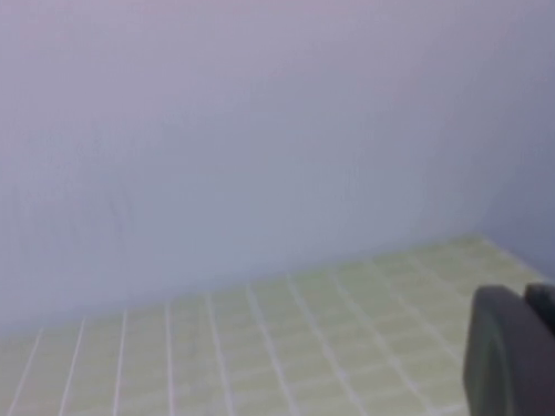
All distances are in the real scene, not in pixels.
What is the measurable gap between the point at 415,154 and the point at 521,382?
0.716m

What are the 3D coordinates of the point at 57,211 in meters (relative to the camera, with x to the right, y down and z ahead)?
(-0.243, 0.004, 0.739)

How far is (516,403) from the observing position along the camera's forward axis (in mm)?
80

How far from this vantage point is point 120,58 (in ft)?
2.267

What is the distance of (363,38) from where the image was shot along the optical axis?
723 mm

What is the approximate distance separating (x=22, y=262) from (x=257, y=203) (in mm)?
272

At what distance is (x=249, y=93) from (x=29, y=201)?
26.7 cm

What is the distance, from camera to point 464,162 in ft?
2.614

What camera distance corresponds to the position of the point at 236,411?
0.564 meters

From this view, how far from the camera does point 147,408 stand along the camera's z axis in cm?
59.2

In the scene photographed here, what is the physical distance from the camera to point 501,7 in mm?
735

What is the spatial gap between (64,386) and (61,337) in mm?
126

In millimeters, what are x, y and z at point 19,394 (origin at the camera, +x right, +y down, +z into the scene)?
(-254, 183, 661)

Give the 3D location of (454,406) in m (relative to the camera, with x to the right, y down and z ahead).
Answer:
(0.136, 0.153, 0.521)

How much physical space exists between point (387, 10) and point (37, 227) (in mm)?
446

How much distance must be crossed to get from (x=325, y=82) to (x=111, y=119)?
23.3cm

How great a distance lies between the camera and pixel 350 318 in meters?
0.690

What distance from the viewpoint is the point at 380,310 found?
69.8 cm
